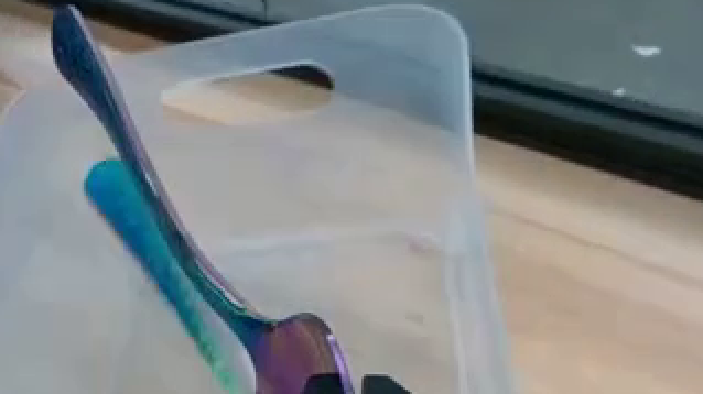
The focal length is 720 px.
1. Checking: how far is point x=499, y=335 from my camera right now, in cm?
about 22.1 cm
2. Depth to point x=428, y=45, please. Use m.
about 0.213 m
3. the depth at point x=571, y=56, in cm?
about 167.7 cm
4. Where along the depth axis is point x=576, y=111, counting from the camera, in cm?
about 27.0 cm
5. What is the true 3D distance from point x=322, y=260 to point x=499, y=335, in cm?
about 7.2 cm
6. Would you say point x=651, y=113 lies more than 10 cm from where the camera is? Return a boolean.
true
